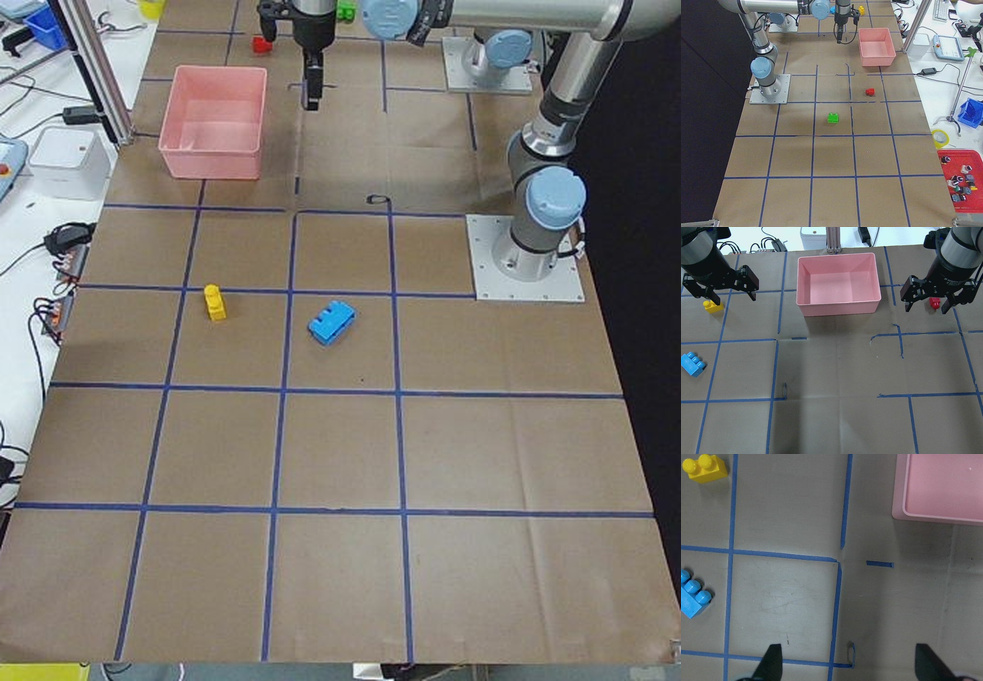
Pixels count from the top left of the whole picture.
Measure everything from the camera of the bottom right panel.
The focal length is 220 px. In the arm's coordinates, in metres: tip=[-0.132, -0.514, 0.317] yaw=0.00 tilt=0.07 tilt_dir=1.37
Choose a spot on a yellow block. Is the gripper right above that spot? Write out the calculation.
Yellow block: at (705, 468)
Where the gripper would land: (838, 587)
Error right in the image: about -0.250 m
Error up in the image: about 0.240 m
Image right, in the arm's axes = (cos(yaw), sin(yaw)) = (cos(0.00), sin(0.00)) = (1.000, 0.000)
Image up, in the arm's axes = (-sin(yaw), cos(yaw)) = (0.000, 1.000)
Move = error right * image right + error up * image up = -0.250 * (1.000, 0.000) + 0.240 * (0.000, 1.000) = (-0.250, 0.240) m
Goal = tip + move = (-0.132, -0.514) + (-0.250, 0.240) = (-0.382, -0.274) m
Length of the move = sqrt((-0.250)^2 + 0.240^2) = 0.347 m
Lined up (within 0.02 m)? 0.347 >= 0.02, so no
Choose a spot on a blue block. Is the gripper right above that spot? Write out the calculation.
Blue block: at (692, 595)
Where the gripper would land: (838, 587)
Error right in the image: about -0.308 m
Error up in the image: about -0.008 m
Image right, in the arm's axes = (cos(yaw), sin(yaw)) = (cos(0.00), sin(0.00)) = (1.000, 0.000)
Image up, in the arm's axes = (-sin(yaw), cos(yaw)) = (0.000, 1.000)
Move = error right * image right + error up * image up = -0.308 * (1.000, 0.000) + (-0.008) * (0.000, 1.000) = (-0.308, -0.008) m
Goal = tip + move = (-0.132, -0.514) + (-0.308, -0.008) = (-0.440, -0.522) m
Length of the move = sqrt((-0.308)^2 + (-0.008)^2) = 0.308 m
Lined up (within 0.02 m)? 0.308 >= 0.02, so no
